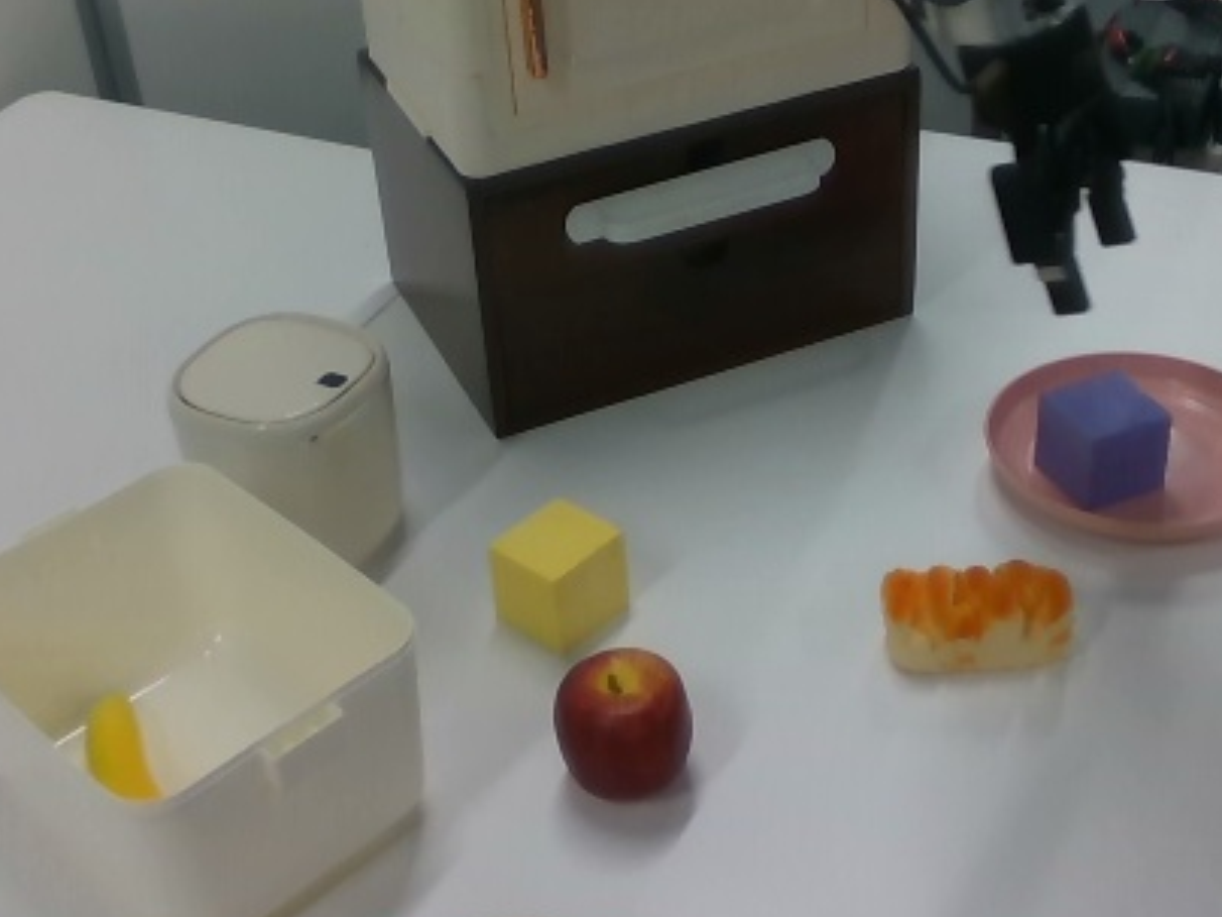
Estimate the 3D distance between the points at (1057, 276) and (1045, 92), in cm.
10.6
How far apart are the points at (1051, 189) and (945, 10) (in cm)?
12.2
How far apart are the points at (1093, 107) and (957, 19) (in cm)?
13.8
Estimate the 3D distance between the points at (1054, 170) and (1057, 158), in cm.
0.8
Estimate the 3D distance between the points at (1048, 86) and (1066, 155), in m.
0.048
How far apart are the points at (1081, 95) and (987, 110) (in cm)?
5.2
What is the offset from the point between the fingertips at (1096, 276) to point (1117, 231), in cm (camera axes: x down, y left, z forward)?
-2.8, -2.1, 2.7
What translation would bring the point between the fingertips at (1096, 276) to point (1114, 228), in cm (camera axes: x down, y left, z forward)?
-3.0, -1.9, 2.7
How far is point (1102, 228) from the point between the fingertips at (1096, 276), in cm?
4.5
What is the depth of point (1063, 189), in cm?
105.8
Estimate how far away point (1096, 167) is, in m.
1.105
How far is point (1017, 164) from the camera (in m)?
1.026
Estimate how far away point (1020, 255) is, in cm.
104.0
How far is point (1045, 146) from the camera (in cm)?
104.0
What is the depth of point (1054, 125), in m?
1.051
